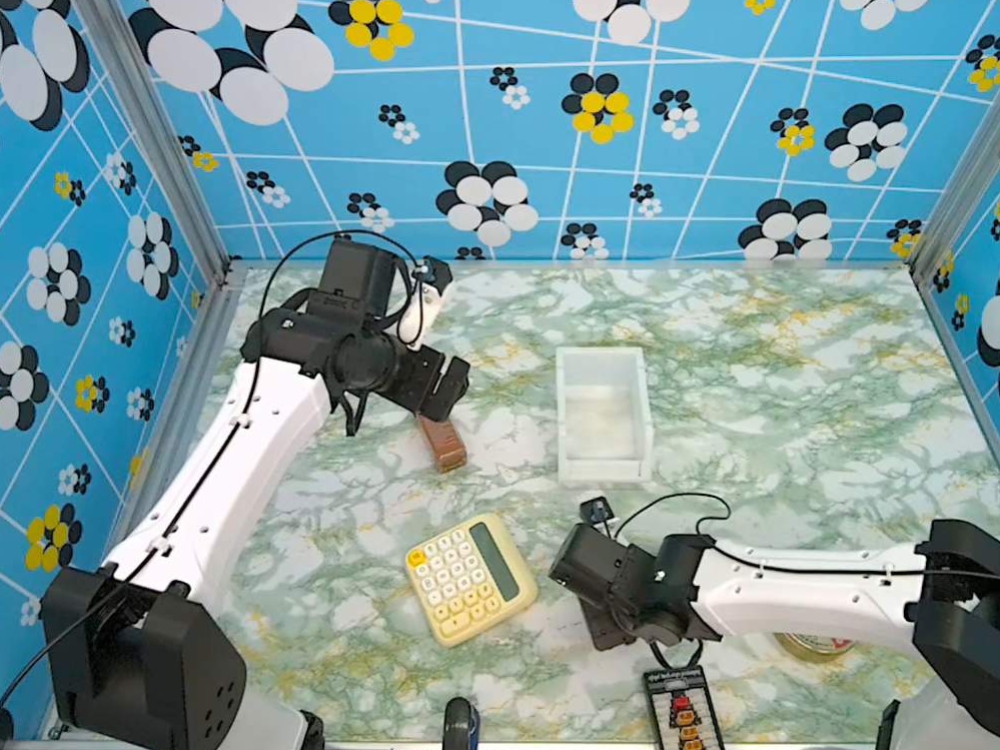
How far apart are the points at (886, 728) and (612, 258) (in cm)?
79.3
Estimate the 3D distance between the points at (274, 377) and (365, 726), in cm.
47.2
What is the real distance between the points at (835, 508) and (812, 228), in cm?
47.8
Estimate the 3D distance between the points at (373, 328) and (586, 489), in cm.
42.4
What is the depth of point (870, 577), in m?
0.499
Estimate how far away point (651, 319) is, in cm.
115.4
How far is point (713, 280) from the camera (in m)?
1.208
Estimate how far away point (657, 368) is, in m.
1.095
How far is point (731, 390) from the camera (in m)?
1.071
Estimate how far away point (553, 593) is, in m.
0.883
